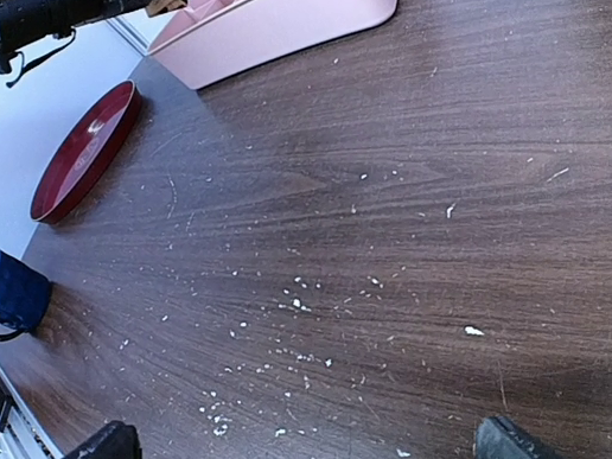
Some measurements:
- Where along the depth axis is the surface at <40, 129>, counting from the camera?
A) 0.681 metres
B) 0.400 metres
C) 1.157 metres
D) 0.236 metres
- A)
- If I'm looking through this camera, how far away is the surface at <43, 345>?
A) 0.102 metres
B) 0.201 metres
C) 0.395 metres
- C)
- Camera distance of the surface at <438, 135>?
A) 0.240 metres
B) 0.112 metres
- A)
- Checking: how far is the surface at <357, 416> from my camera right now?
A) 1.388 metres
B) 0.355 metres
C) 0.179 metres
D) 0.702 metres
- C)
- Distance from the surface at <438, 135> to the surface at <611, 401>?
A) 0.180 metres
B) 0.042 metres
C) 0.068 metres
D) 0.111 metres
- A)
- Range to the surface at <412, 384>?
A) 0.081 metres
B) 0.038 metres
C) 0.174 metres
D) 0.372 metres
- C)
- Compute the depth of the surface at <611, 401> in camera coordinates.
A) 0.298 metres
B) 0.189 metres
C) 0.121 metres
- C)
